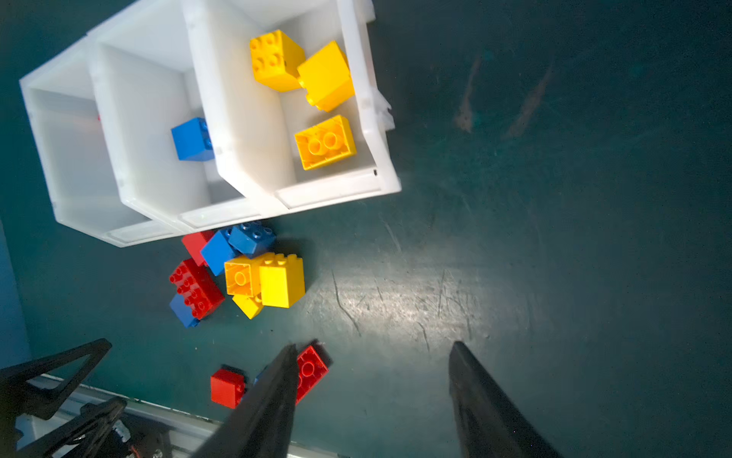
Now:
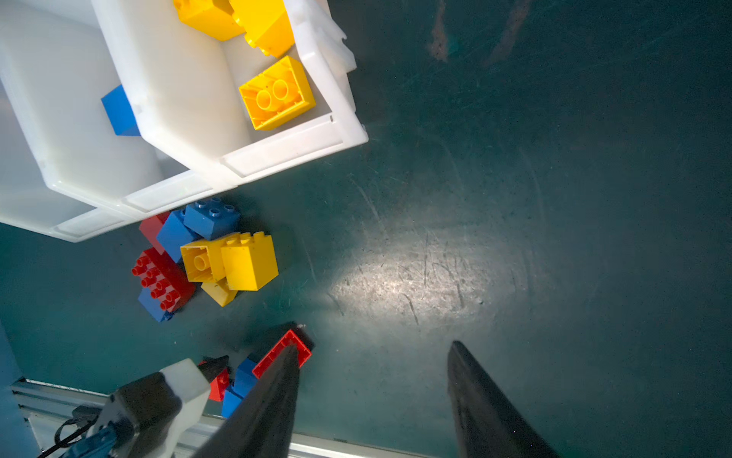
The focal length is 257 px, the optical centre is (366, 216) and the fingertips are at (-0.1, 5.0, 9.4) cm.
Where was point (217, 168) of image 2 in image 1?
[270, 199]
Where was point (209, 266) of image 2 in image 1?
[249, 282]
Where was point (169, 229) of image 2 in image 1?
[214, 245]
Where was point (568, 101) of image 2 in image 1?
[569, 174]
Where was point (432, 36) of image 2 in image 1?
[460, 111]
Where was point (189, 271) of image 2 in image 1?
[229, 284]
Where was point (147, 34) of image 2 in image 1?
[233, 92]
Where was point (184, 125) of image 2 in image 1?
[252, 165]
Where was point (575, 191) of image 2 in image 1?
[573, 249]
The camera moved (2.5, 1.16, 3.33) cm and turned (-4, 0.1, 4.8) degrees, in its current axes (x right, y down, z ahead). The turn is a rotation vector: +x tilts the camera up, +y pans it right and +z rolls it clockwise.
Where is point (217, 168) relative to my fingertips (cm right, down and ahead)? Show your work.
Match in image 1: (270, 199)
Lens distortion: small
Corrected for the turn = (270, 199) rotated by (4, -0.1, -4.8) degrees = (267, 189)
Shift in x = 267 − 217 = 50 px
Pixels from centre = 267 − 366 = -99 px
Depth = (focal length × move right − pixels from centre × move ahead) / shift = (257 × 2.5 − (-99) × 3.33) / 50 = (642.5 − (-329.67)) / 50 = 972.17 / 50 = 19.4 cm
Right of the camera ≈ -11.3 cm
Down from the camera ≈ -3.4 cm
From the fingertips = (right, down, depth) − fingertips = (-11.3, -3.4, 19.4) − (-0.1, 5.0, 9.4) = (-11.2, -8.4, 10.0) cm
Would closing now pinch that exact spot? no
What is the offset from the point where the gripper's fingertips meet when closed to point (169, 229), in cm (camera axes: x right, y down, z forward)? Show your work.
Match in image 1: (214, 245)
Lens distortion: small
Corrected for the turn = (214, 245) rotated by (4, -0.1, -4.8) degrees = (217, 240)
Shift in x = 217 − 169 = 48 px
Pixels from centre = 217 − 366 = -149 px
Depth = (focal length × move right − pixels from centre × move ahead) / shift = (257 × 2.5 − (-149) × 3.33) / 48 = (642.5 − (-496.17)) / 48 = 1138.67 / 48 = 23.7 cm
Right of the camera = (x − centre x) × depth / focal length = (169 − 366) × 23.7 / 257 = -18.2 cm
Down from the camera = (y − centre y) × depth / focal length = (229 − 216) × 23.7 / 257 = 1.2 cm
From the fingertips = (right, down, depth) − fingertips = (-18.2, 1.2, 23.7) − (-0.1, 5.0, 9.4) = (-18.1, -3.8, 14.3) cm
Would closing now pinch that exact spot? no
